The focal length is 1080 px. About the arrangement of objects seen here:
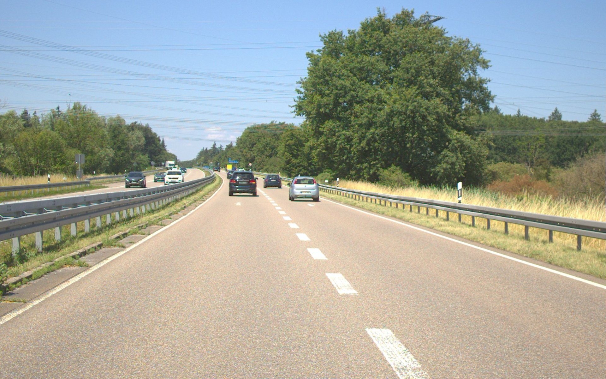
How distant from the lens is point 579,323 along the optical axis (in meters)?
11.3

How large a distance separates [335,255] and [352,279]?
5085 mm

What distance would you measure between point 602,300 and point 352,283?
11.6ft

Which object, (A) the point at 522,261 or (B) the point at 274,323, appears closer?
(B) the point at 274,323

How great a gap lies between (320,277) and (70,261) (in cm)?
425

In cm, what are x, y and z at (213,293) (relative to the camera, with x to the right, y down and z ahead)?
(-112, 138, 1392)

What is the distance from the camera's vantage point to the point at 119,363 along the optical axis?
8.72 m

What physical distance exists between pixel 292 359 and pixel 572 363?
90.6 inches

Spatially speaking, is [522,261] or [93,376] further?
[522,261]

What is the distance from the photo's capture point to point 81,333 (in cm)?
1046

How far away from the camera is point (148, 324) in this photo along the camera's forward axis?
10994 millimetres

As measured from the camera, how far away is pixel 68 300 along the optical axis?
13.0m

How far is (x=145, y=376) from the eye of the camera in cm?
814

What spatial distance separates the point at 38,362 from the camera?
8.84m

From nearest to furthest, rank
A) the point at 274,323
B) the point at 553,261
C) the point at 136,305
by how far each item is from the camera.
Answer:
the point at 274,323 < the point at 136,305 < the point at 553,261

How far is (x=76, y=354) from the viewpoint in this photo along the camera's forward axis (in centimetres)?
910

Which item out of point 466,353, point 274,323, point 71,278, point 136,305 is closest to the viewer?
point 466,353

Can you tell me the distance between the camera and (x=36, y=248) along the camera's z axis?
2046cm

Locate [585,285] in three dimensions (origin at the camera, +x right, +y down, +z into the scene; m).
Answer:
(4.03, 1.41, 15.30)

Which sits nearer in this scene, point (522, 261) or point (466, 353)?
point (466, 353)

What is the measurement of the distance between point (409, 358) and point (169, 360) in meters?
2.01

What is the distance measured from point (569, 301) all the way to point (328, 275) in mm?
4267

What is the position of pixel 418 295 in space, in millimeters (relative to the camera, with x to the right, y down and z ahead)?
(1495, 1399, 13828)
